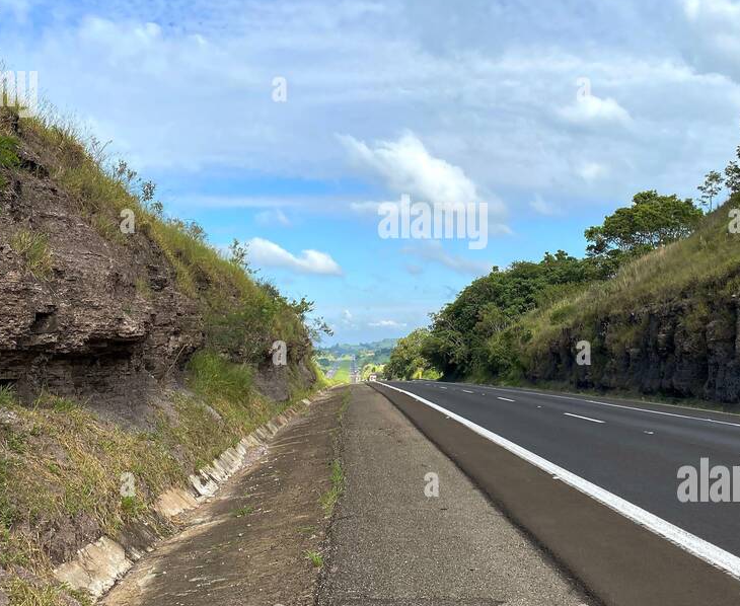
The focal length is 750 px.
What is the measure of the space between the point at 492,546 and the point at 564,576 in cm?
119

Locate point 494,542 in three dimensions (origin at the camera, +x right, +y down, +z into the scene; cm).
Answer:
(123, 234, 740)

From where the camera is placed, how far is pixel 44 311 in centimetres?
939

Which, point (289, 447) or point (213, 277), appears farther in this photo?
point (213, 277)

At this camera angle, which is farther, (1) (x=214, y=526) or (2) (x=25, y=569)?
(1) (x=214, y=526)

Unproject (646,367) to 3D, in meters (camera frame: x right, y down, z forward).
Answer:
(14.05, 3.27, 37.40)

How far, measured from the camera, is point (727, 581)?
221 inches

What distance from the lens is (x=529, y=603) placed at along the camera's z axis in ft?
18.1

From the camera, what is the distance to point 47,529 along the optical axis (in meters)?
7.19

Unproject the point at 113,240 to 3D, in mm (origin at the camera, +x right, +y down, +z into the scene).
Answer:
(-4700, -1167, 14327)

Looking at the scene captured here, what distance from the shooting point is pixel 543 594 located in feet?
18.7

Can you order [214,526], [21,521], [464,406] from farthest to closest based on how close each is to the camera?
[464,406], [214,526], [21,521]

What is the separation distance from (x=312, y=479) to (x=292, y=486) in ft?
1.18

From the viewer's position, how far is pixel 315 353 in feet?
197

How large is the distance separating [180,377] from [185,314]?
163cm

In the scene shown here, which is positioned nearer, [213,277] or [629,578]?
[629,578]

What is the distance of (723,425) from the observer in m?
19.6

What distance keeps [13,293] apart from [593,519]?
6.80m

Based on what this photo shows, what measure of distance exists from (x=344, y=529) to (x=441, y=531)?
1.05m

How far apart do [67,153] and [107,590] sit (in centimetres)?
1014

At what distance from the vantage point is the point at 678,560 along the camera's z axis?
246 inches

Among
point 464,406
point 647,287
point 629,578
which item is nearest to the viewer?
point 629,578

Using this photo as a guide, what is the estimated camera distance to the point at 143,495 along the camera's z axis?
33.0ft
